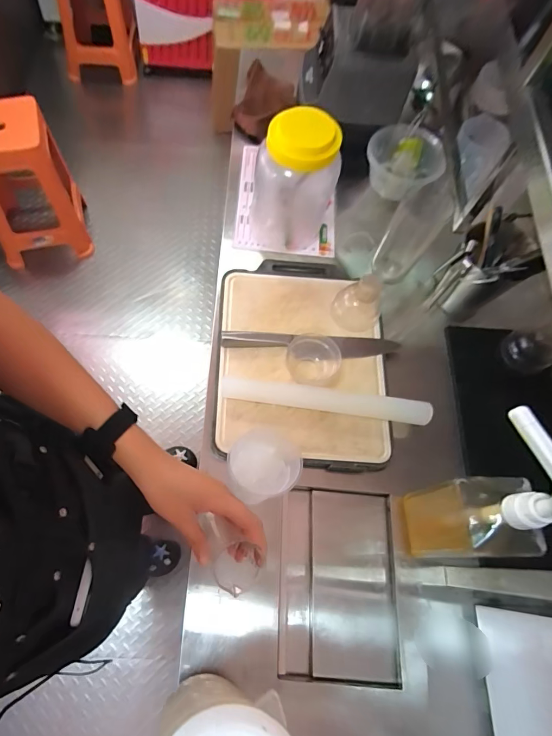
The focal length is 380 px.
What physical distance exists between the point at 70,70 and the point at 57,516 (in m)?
2.640

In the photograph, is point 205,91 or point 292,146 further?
point 205,91

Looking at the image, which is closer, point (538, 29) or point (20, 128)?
point (538, 29)

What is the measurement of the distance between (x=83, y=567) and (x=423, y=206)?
29.96 inches

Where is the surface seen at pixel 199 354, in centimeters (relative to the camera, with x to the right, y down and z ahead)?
(-33.7, -2.5, 157.4)

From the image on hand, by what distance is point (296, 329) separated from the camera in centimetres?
73.9

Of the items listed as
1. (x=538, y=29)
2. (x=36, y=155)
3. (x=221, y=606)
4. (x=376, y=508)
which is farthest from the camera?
(x=36, y=155)

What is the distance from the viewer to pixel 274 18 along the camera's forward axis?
1991 millimetres

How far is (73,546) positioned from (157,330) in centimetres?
131.2

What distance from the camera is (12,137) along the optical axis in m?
1.365

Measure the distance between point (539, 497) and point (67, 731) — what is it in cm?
137.7

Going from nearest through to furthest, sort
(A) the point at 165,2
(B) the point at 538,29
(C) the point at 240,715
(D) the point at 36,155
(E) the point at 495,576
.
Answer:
1. (C) the point at 240,715
2. (E) the point at 495,576
3. (B) the point at 538,29
4. (D) the point at 36,155
5. (A) the point at 165,2

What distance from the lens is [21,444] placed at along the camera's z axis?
0.335 m

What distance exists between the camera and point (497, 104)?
1.131 m

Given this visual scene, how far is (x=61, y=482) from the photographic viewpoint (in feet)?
1.209

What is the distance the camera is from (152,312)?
1624 mm

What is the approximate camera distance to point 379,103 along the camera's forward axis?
92.1 centimetres

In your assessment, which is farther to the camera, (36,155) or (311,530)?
(36,155)

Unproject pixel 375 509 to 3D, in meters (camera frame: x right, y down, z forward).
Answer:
(0.198, 0.310, 0.787)

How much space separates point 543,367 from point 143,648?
1.281m

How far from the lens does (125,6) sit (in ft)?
6.847

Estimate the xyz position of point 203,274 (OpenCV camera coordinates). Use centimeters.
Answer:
(-35.1, -38.0, 176.4)

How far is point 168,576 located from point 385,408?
38.00 inches
